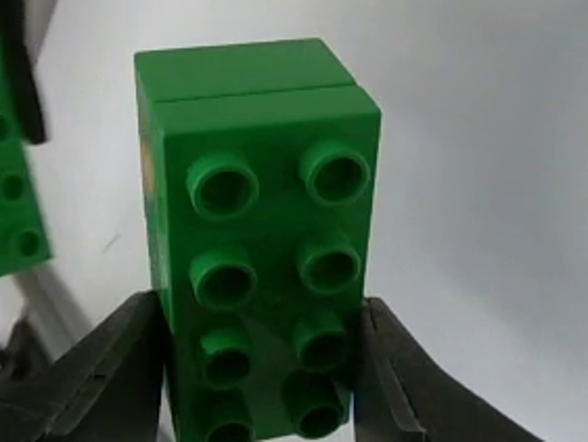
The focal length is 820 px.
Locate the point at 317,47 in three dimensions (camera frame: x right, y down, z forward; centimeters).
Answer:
(0.4, -2.9, 13.6)

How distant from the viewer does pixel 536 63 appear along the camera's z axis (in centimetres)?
35.8

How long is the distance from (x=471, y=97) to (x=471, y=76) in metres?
0.010

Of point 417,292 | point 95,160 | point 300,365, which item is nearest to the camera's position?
point 300,365

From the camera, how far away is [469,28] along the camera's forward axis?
39.0 cm

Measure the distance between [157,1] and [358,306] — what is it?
552 mm

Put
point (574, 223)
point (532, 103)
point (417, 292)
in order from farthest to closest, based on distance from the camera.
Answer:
point (417, 292), point (532, 103), point (574, 223)

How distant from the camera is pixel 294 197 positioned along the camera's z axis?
0.392 ft

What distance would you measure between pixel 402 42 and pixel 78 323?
372 millimetres

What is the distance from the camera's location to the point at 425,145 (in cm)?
40.1

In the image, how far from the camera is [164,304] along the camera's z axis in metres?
0.133

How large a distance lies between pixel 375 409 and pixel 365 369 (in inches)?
0.62

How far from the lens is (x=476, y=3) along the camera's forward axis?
1.279ft

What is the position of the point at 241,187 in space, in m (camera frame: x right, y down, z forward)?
(-0.007, -0.005, 0.116)

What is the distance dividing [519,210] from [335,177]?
0.251 metres

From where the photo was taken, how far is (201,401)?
0.445 ft

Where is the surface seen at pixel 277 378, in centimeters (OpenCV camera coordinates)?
(-0.3, 2.6, 13.7)

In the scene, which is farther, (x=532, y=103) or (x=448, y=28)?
(x=448, y=28)

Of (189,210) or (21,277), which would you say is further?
(21,277)

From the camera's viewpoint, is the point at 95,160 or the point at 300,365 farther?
the point at 95,160

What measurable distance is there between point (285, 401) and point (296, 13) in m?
0.390

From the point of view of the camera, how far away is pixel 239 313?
128 millimetres

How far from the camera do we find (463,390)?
0.099m
